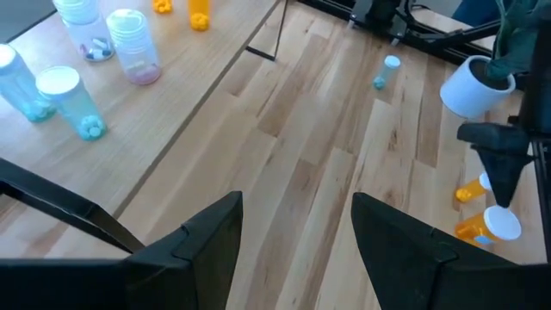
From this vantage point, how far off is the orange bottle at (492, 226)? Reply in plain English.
From the lens, the orange bottle at (492, 226) is about 356 millimeters away.
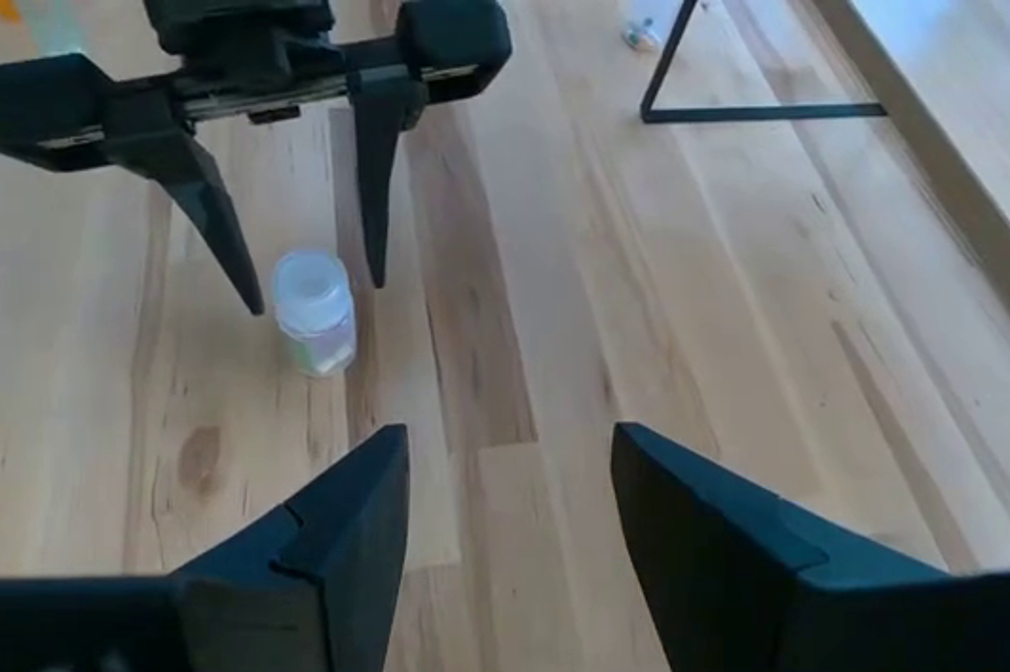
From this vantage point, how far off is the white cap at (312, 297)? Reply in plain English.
From the lens, the white cap at (312, 297) is about 250 millimeters away.
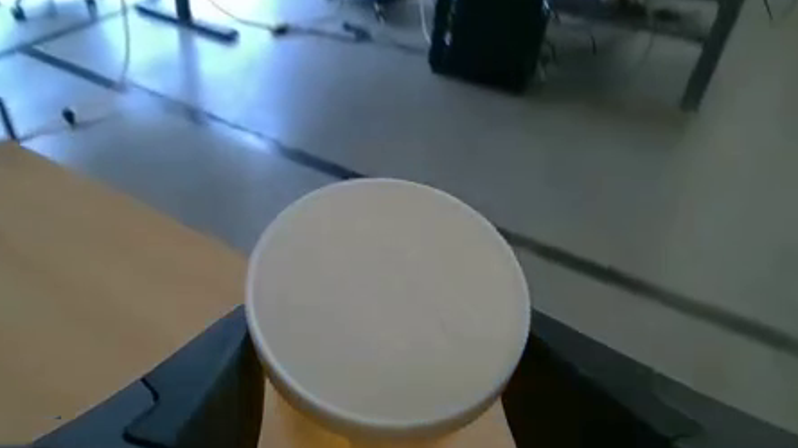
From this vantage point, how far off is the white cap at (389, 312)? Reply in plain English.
From the lens, the white cap at (389, 312) is about 89 millimeters away.
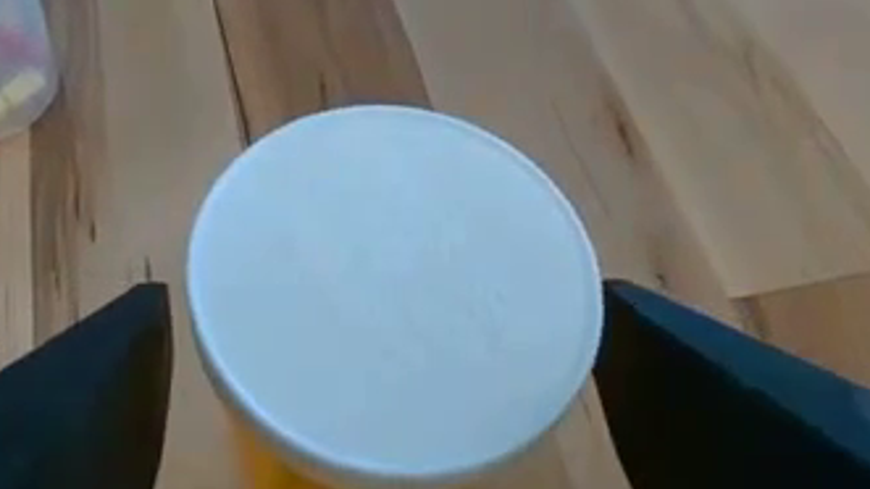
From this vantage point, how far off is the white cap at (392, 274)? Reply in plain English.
From the lens, the white cap at (392, 274) is about 91 millimeters away.
